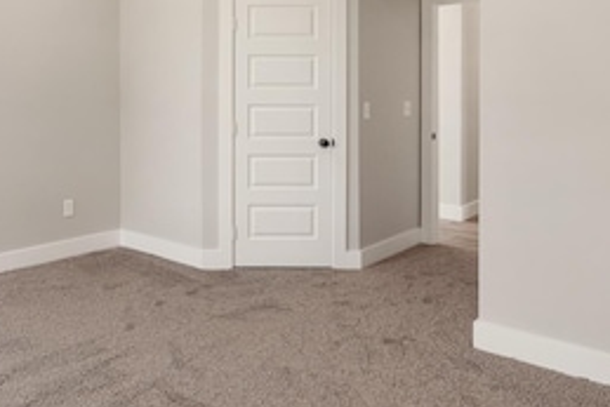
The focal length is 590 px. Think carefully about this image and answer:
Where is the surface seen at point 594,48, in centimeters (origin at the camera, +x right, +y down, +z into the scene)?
(124, -73, 300)

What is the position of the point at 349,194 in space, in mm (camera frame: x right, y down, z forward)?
(265, -100, 4629)

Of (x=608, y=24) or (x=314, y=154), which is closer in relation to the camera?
(x=608, y=24)

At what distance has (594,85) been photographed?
304 cm

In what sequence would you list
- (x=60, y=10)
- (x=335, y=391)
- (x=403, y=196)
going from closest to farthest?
(x=335, y=391) → (x=60, y=10) → (x=403, y=196)

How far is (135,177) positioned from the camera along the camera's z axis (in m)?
4.74

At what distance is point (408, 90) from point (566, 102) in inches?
86.7

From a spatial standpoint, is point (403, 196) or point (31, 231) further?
point (403, 196)

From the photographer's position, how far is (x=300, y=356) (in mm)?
3161

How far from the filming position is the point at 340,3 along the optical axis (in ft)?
14.3

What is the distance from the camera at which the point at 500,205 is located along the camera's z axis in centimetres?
333

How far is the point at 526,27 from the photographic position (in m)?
3.11

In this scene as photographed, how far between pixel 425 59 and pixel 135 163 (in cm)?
262

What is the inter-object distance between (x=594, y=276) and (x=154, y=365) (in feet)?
6.70

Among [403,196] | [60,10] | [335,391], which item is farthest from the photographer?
[403,196]

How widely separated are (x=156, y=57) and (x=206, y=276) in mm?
1710

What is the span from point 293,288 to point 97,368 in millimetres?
1661

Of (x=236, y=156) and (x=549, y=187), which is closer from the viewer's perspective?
(x=549, y=187)

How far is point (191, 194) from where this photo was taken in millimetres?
4476

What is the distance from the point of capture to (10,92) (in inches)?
150

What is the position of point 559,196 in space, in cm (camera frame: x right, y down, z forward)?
(112, -7, 320)

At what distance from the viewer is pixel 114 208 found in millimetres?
4788

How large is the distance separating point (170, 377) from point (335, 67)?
2568mm
